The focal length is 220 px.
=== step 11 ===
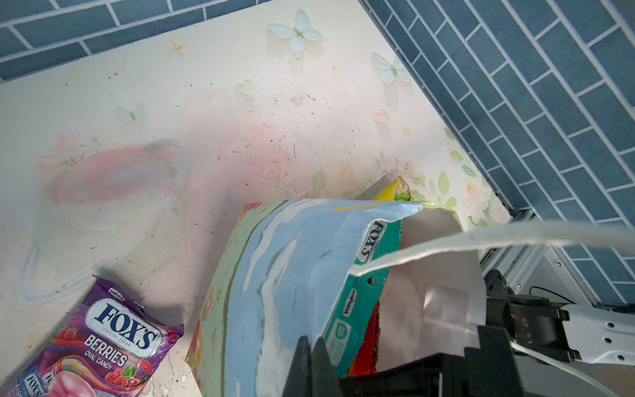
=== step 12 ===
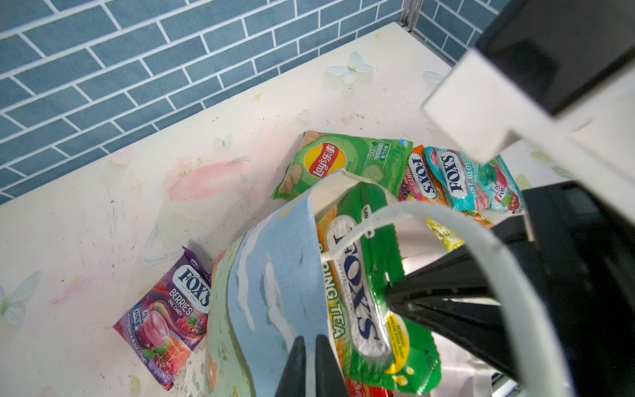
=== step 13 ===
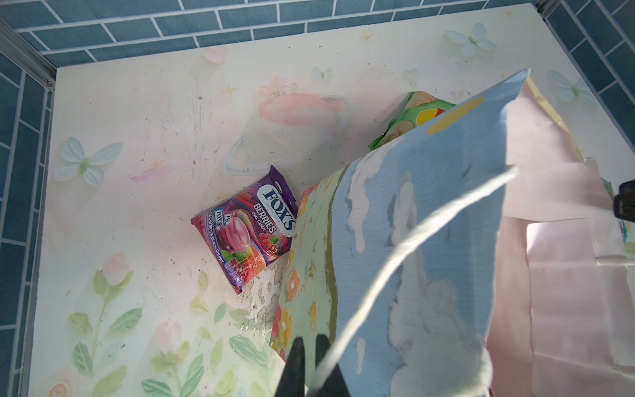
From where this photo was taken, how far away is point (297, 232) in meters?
0.315
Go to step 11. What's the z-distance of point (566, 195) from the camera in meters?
0.499
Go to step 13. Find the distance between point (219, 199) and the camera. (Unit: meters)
0.386
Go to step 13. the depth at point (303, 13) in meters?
0.486
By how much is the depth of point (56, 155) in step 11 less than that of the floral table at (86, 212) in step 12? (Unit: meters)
0.135
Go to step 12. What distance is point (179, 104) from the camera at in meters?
0.531
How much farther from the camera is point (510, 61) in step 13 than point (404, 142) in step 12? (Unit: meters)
0.124
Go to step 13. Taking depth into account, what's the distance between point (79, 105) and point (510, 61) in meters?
0.914
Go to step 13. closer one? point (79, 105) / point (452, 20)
point (79, 105)
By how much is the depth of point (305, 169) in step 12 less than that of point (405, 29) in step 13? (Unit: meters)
0.123
